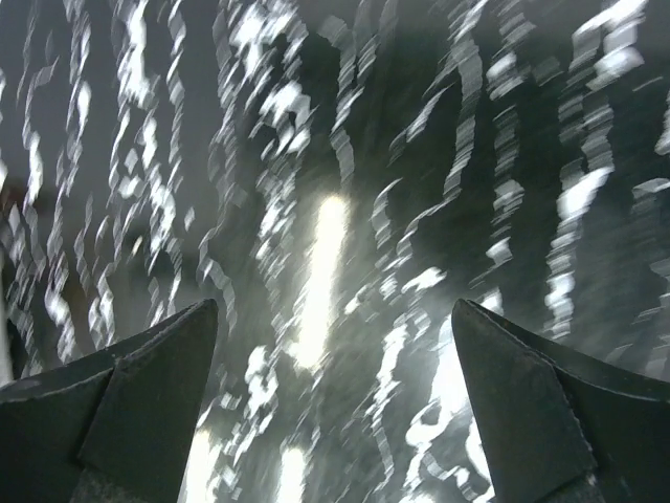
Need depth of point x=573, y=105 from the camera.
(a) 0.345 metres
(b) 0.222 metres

b

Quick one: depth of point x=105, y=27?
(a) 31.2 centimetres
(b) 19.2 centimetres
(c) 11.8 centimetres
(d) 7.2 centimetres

a

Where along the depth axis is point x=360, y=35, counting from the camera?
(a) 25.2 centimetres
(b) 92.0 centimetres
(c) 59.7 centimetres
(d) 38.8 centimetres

a

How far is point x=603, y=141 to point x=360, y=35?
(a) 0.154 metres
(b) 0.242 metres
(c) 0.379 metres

a

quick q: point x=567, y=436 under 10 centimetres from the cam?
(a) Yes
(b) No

a

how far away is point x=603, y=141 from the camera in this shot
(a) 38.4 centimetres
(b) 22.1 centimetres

b

